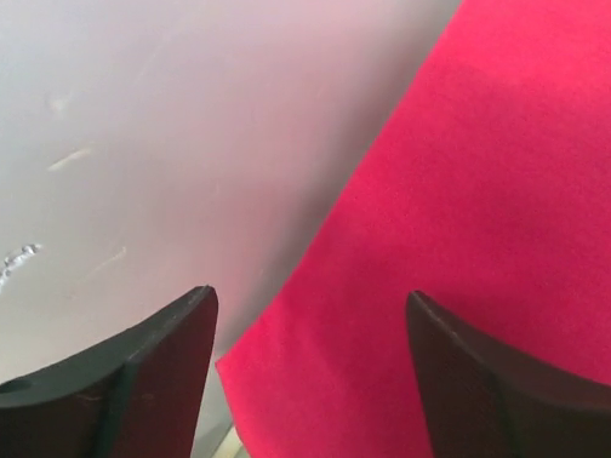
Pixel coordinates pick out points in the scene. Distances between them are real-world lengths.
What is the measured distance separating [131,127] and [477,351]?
102mm

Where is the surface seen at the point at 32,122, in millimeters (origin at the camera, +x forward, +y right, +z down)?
(112, -64, -25)

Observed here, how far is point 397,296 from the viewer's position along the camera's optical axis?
15.1cm

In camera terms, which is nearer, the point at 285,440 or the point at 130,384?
the point at 130,384

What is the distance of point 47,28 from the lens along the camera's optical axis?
0.339ft

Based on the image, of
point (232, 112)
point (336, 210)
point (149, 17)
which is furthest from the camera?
point (336, 210)

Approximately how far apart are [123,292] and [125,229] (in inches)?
1.01

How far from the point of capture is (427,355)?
0.119 metres

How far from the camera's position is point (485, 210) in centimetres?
13.8

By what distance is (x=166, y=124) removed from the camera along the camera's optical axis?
0.135 meters

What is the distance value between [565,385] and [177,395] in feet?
0.267

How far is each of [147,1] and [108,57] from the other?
16 millimetres

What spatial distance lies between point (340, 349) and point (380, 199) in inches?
2.08

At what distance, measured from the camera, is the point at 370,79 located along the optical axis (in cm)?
18.2

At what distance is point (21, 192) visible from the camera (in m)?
0.118

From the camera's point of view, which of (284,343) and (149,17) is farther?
(284,343)

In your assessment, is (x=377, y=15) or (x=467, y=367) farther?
(x=377, y=15)

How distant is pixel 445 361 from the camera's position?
102 mm

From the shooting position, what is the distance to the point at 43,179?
12.0 centimetres

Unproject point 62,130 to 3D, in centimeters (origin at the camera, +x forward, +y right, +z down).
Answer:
(11.7, -5.9, -2.4)

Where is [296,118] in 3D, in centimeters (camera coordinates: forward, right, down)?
(16.8, -0.3, -3.9)

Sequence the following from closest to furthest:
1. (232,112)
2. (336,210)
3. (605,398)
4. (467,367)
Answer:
(605,398)
(467,367)
(232,112)
(336,210)

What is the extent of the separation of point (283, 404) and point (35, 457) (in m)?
0.123
